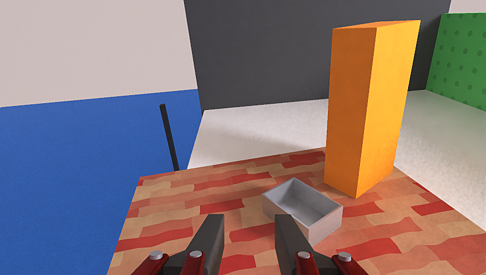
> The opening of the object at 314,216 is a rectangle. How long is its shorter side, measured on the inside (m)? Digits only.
0.062
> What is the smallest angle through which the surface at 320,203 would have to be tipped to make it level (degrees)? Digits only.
90
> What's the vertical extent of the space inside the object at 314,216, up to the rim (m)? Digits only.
0.034
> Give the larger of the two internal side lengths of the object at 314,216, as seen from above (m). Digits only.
0.087
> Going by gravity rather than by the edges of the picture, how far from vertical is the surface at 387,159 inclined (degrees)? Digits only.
0
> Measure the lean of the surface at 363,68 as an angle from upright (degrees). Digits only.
0
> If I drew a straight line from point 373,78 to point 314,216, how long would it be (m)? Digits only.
0.211
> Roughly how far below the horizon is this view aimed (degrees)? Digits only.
25
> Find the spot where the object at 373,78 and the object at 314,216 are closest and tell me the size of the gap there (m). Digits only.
0.064
